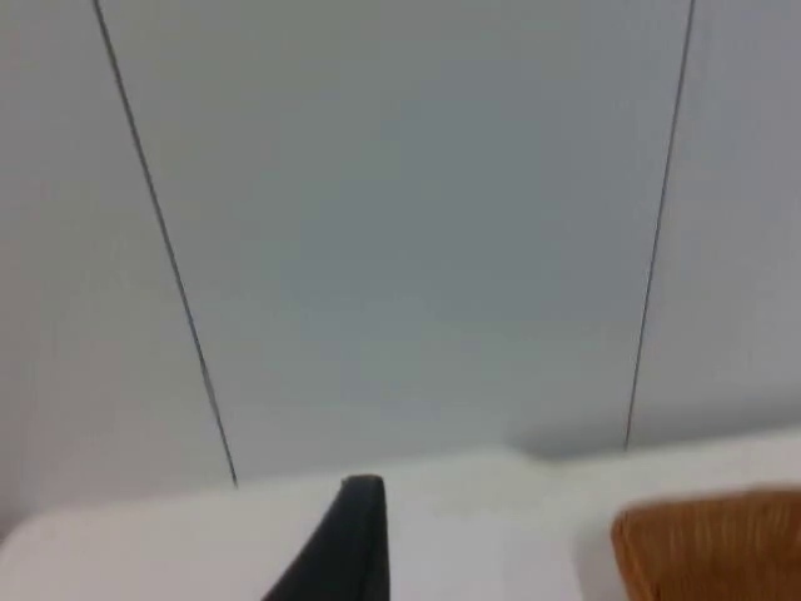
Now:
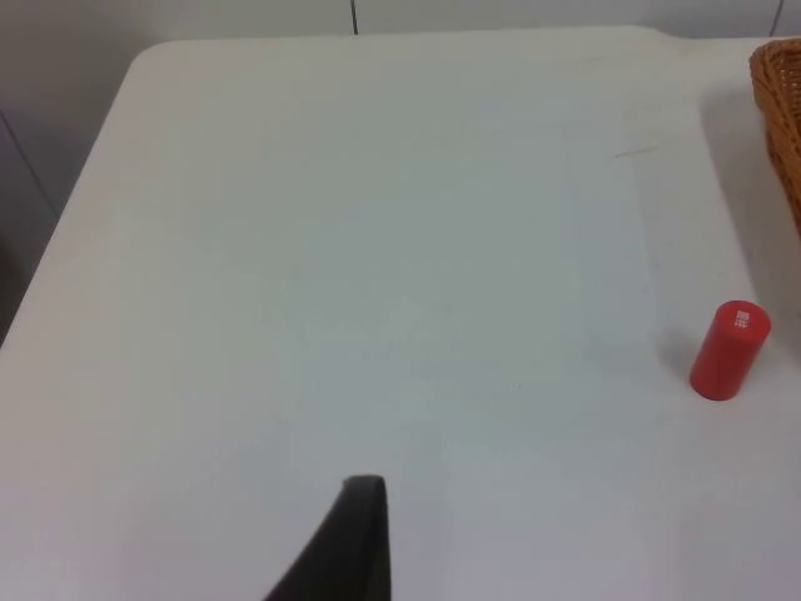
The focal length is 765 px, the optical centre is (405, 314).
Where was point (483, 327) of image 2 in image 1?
out of view
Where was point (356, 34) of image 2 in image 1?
[235, 485]
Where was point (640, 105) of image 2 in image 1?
[517, 558]
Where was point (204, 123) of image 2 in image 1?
out of view
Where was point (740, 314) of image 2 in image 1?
out of view
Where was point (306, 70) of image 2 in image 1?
[184, 539]
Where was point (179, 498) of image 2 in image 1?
out of view
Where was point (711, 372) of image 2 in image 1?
out of view
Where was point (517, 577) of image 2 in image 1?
out of view
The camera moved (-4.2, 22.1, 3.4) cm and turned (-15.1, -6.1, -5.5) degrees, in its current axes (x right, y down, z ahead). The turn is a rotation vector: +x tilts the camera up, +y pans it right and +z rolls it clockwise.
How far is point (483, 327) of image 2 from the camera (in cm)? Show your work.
Same point in image 1: out of view, so can't triangulate
Estimated depth ~ 50.4 cm
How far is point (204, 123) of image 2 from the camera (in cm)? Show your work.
Same point in image 1: out of view, so can't triangulate
Estimated depth ~ 66.5 cm
